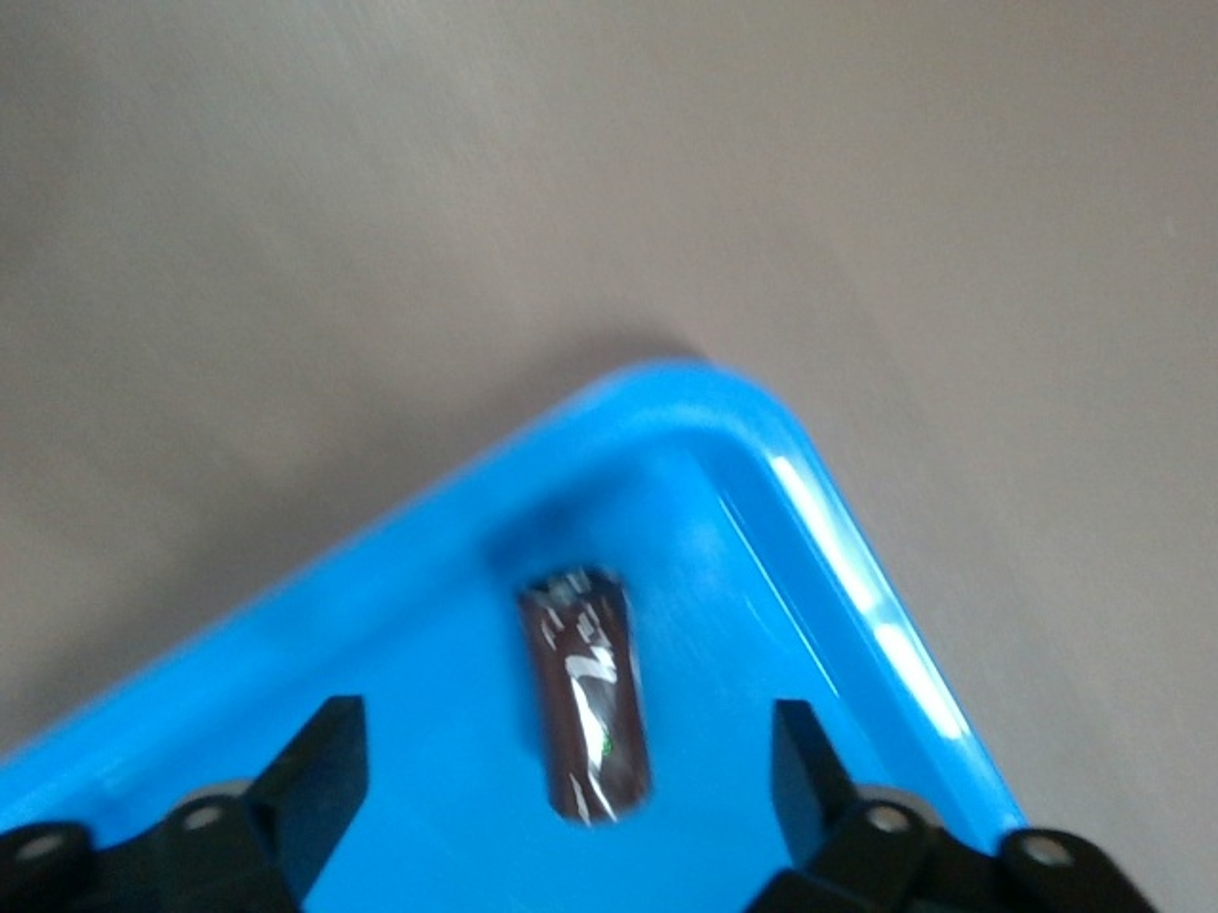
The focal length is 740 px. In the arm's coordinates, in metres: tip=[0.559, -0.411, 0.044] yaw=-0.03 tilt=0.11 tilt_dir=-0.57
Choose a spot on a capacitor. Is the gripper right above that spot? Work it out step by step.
Capacitor: at (587, 693)
Spot straight below the gripper: (566, 695)
Gap right in the picture ≈ 0.005 m
Gap up in the picture ≈ 0.000 m
Picture right, in the arm's axes = (cos(yaw), sin(yaw)) = (cos(-0.03), sin(-0.03)) = (1.000, -0.030)
Picture up, in the arm's axes = (-sin(yaw), cos(yaw)) = (0.030, 1.000)
Move = gap right × picture right + gap up × picture up = 0.005 × (1.000, -0.030) + 0.000 × (0.030, 1.000) = (0.005, 0.000) m
Goal = tip + move = (0.559, -0.411) + (0.005, 0.000) = (0.564, -0.411) m
Distance to move = √(0.005² + 0.000²) = 0.005 m
Lined up (within 0.02 m)? 0.005 < 0.02, so yes
